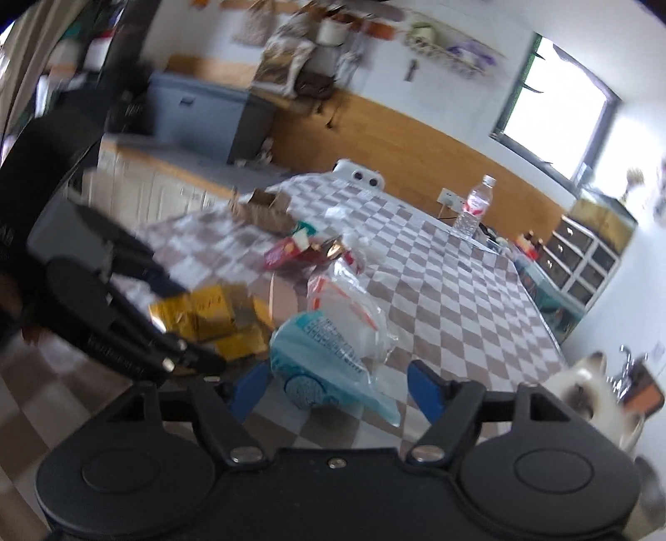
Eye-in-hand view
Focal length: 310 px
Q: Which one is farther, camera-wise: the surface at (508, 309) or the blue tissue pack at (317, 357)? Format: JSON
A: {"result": "surface at (508, 309)"}
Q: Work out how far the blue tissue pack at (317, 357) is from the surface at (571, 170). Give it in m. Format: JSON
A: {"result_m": 1.93}
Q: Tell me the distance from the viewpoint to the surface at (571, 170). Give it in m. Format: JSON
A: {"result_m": 1.34}
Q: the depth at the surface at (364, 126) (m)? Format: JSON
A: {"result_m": 1.46}
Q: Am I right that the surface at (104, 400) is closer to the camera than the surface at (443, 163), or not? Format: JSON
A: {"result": true}
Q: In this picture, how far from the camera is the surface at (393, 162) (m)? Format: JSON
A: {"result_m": 1.51}
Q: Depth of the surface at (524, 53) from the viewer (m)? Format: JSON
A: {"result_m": 1.07}
